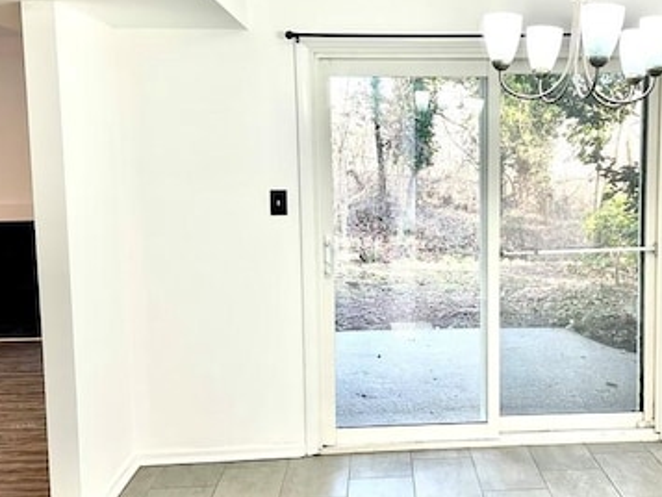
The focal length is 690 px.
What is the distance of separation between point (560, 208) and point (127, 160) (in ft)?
6.81

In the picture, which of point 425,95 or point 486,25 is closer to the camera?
point 486,25

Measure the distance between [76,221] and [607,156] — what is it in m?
2.42

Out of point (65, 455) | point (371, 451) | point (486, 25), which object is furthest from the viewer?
point (371, 451)

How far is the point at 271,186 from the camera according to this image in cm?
327

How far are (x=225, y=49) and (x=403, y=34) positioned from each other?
82cm

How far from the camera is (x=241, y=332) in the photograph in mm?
3379

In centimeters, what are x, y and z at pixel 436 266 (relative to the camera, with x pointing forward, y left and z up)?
(340, -53, -9)

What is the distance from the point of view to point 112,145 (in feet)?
10.4

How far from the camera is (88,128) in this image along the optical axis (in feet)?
9.69

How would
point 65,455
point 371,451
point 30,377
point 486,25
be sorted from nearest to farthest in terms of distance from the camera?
point 486,25, point 65,455, point 371,451, point 30,377

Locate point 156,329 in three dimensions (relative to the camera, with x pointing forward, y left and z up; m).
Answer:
(3.41, 0.80, -0.37)

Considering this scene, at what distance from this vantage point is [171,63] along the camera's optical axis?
322 cm

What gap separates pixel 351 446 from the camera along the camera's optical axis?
137 inches

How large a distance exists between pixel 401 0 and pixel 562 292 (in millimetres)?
1635

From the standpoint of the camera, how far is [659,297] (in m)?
3.26

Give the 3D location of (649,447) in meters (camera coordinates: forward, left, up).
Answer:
(3.24, -1.57, -0.99)

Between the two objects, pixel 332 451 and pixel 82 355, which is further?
pixel 332 451

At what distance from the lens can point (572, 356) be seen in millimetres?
3451

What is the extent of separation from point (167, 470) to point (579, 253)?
2238 mm

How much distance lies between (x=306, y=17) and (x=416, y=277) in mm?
1344

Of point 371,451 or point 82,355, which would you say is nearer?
point 82,355

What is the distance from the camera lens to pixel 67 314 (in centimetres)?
282
